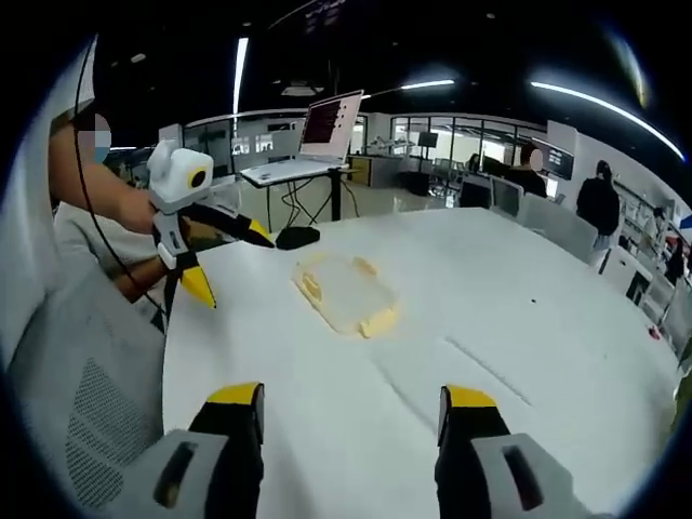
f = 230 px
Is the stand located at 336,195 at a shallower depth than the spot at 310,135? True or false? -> False.
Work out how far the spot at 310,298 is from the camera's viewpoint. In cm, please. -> That's 33.1 cm.
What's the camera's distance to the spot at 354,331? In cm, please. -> About 28.7 cm from the camera.
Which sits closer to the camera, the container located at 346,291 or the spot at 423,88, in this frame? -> The container located at 346,291 is nearer.
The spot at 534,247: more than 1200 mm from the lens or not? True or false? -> False.
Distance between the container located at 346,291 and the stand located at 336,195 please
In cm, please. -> roughly 57.9 cm
